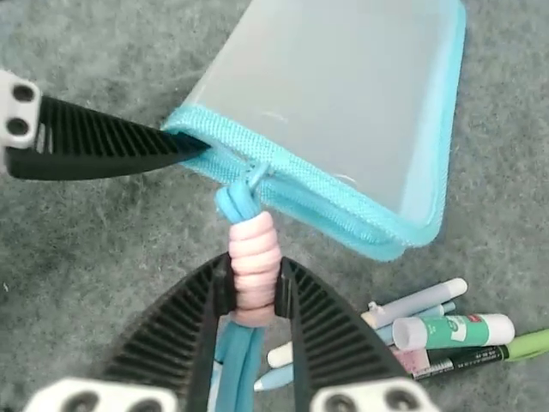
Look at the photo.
Which is nearer to us in this shot, the pink ribbed bead near (254, 245) or the glue stick near (455, 330)? pink ribbed bead
Judging by the image, how wide do you think the pink ribbed bead near (254, 245) is in centimeters? Just the number. 1.6
How long is the pink ribbed bead near (254, 245), as best you can tell in centimeters? Just the number. 3.6
camera to the stationery near (433, 330) distance pls
In centimeters, please. Just the number. 24.5
